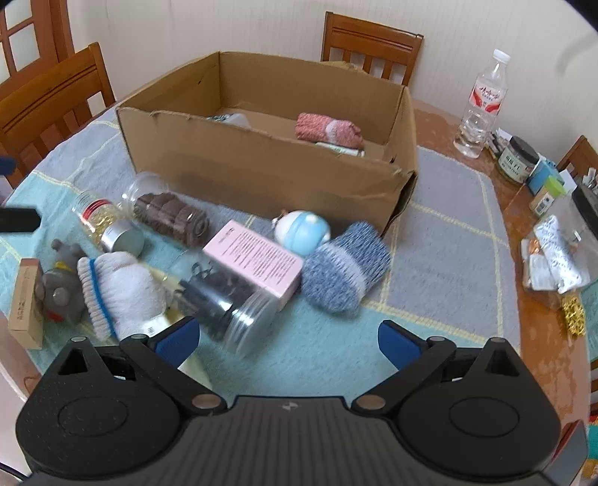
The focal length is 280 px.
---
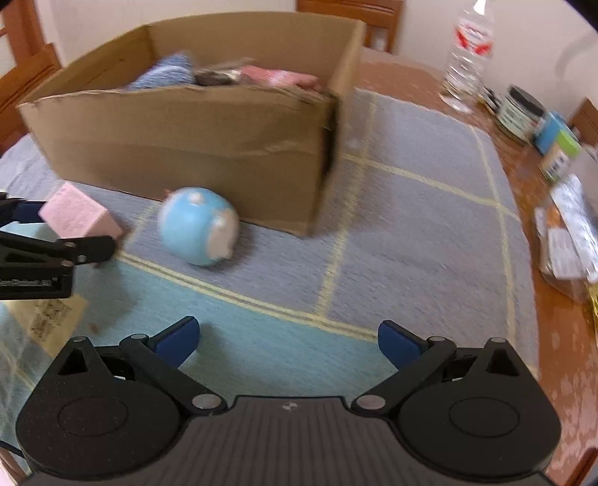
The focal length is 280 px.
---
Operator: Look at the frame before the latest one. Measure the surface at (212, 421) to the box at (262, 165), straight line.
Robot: ~196 millimeters
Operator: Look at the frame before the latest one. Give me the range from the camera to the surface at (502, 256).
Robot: ~275 millimeters
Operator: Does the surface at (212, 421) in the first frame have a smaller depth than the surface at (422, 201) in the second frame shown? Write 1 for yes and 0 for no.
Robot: 1
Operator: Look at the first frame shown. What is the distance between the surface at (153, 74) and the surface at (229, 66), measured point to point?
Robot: ~1305 millimeters
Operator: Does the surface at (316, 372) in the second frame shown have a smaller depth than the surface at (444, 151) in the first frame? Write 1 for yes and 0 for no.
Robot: 1
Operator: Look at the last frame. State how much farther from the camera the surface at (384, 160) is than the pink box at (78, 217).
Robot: ~74 millimeters
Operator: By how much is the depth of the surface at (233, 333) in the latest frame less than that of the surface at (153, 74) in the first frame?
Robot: 1027 millimeters
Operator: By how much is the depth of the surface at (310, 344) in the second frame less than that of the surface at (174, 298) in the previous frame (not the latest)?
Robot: 45 millimeters
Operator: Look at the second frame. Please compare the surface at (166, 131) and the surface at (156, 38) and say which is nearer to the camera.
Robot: the surface at (166, 131)
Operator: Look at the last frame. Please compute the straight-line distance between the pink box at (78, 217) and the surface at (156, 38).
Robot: ~274 millimeters
